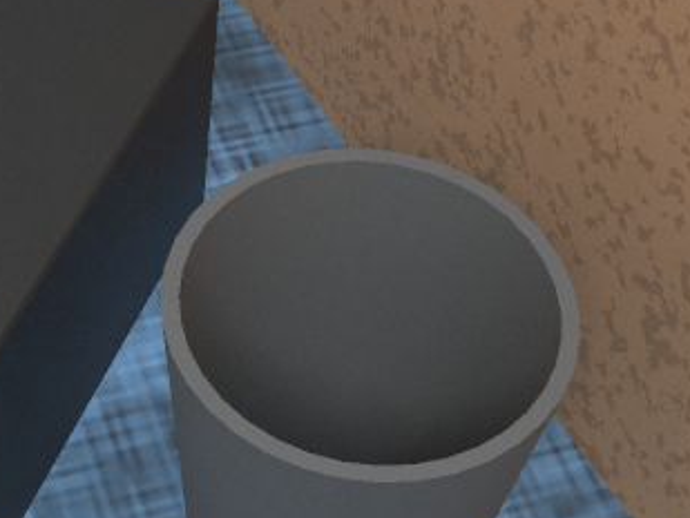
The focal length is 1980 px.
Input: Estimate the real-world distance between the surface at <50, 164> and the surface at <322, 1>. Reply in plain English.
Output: About 4 inches apart.
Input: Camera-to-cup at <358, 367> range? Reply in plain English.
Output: 15 inches, roughly.
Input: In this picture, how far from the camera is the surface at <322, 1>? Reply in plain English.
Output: Depth: 18 inches.
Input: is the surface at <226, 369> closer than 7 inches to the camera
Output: No.
